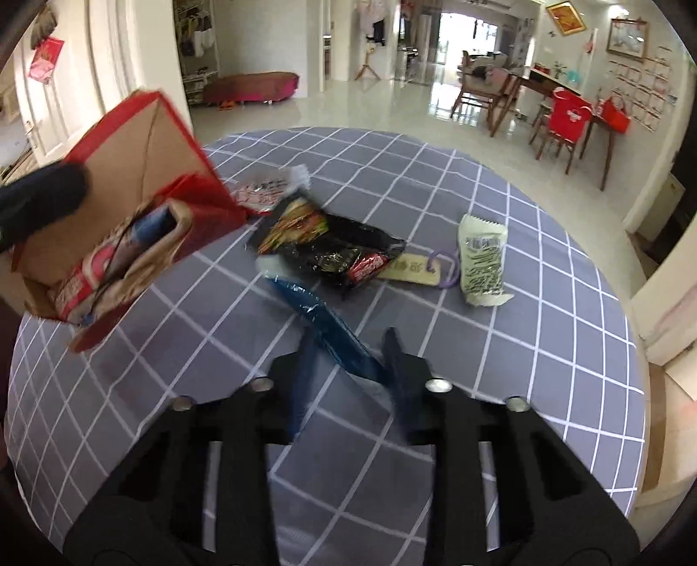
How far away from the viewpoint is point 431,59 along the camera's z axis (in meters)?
3.51

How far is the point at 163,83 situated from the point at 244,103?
179.3 centimetres

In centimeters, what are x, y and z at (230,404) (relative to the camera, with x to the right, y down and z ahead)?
(-4.0, 4.4, 7.5)

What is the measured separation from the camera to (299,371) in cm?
9.5

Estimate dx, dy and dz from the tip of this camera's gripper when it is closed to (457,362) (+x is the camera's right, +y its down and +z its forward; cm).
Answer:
(6.6, 2.1, 2.3)

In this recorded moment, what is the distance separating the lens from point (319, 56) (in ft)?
8.65

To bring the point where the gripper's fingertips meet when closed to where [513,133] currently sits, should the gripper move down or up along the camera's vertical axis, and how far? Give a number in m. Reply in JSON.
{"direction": "up", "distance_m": 1.688}

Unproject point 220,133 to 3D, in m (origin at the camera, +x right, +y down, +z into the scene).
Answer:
(-1.307, -1.380, 2.219)

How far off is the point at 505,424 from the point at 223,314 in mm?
170

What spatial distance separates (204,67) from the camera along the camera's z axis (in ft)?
8.43

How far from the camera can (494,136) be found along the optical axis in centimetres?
232.8

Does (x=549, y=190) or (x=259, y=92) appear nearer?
(x=549, y=190)

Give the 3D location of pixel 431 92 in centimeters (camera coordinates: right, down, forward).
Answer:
(122.8, -269.6, 329.8)

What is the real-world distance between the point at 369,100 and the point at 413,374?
343.9 cm

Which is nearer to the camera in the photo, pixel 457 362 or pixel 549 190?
pixel 457 362

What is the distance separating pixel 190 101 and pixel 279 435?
14.110ft

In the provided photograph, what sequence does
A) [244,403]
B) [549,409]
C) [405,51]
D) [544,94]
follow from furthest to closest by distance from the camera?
[405,51]
[544,94]
[549,409]
[244,403]

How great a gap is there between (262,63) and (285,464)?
382.3 cm

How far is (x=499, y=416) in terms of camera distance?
0.07m

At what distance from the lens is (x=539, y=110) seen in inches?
97.82

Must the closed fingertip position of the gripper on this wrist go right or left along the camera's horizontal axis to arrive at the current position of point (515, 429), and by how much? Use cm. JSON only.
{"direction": "right", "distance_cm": 4.6}

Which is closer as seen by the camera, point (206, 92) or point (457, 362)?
point (457, 362)

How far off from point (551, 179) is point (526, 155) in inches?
17.18

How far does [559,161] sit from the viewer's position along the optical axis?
7.212 feet

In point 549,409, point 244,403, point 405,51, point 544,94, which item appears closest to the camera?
point 244,403

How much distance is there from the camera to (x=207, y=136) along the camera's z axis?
7.164 ft

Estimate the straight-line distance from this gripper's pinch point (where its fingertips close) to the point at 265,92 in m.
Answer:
3.31
